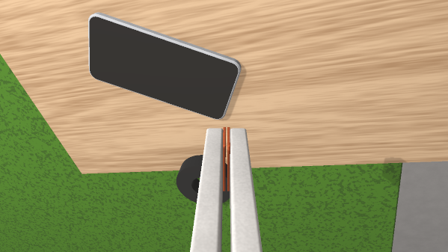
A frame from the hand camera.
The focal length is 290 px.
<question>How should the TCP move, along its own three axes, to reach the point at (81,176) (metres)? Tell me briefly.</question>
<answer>You'd move 0.211 m left, 0.192 m down and 0.243 m forward.</answer>
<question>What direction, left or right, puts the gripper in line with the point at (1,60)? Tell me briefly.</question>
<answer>I'd say left.</answer>
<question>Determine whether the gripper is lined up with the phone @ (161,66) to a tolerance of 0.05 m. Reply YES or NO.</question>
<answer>NO</answer>
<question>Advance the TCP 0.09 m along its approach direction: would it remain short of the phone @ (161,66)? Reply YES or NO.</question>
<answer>YES</answer>
